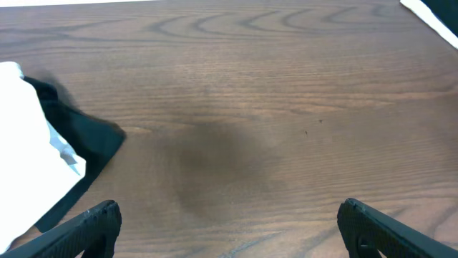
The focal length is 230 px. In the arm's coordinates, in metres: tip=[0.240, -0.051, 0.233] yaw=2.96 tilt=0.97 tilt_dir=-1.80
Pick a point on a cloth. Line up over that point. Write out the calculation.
Cloth: at (41, 165)
Going straight down, the gripper lands at: (215, 244)
Offset right in the image ≈ -0.192 m
Offset up in the image ≈ 0.067 m
Image right, in the arm's axes = (cos(yaw), sin(yaw)) = (cos(2.96), sin(2.96)) = (-0.984, 0.181)
Image up, in the arm's axes = (-sin(yaw), cos(yaw)) = (-0.181, -0.984)
Move = offset right * image right + offset up * image up = -0.192 * (-0.984, 0.181) + 0.067 * (-0.181, -0.984) = (0.177, -0.101) m
New position = tip + move = (0.240, -0.051) + (0.177, -0.101) = (0.417, -0.152) m
Distance to move = sqrt(0.177^2 + (-0.101)^2) = 0.204 m
Lined up before the move (within 0.02 m)? 0.204 >= 0.02, so no
